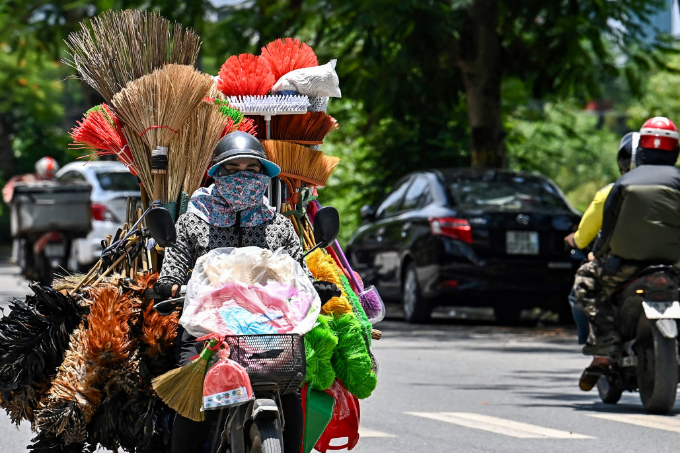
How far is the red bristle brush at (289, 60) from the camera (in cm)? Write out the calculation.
Edges: (267, 63), (311, 47)
Physical size across the line of sight ≈ 20.7 cm
Size in the image = √((311 - 267)² + (63 - 47)²) = 47 px
Focal length ≈ 3150 px
Depth = focal length × physical size / size in the image = 3150 × 20.7 / 47 = 1387.3 cm
